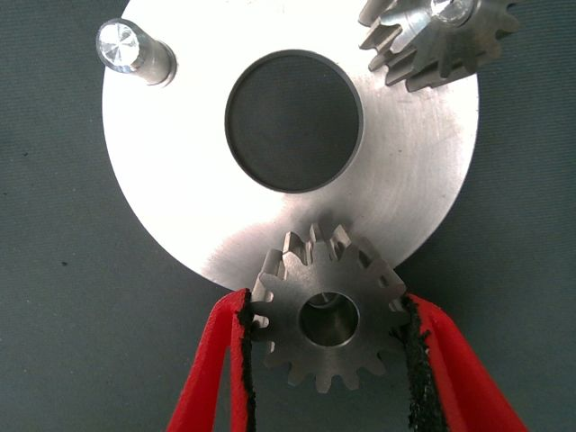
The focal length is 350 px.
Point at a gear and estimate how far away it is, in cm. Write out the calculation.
Pixel: (315, 272)
Opposite edges: (264, 264), (378, 356)
Span in pixels = sqrt((378 - 264)^2 + (356 - 264)^2) = 146 px
Real span: about 3.8 cm
Depth = focal length * real span / span in pixels = 350 * 3.8 / 146 = 9.1 cm
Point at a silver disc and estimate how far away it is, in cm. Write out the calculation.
Pixel: (211, 215)
Opposite edges: (107, 144), (473, 144)
Span in pixels = 473 - 107 = 366 px
Real span: about 13.0 cm
Depth = focal length * real span / span in pixels = 350 * 13.0 / 366 = 12.4 cm
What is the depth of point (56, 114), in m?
0.13
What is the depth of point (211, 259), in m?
0.14
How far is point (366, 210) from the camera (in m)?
0.13
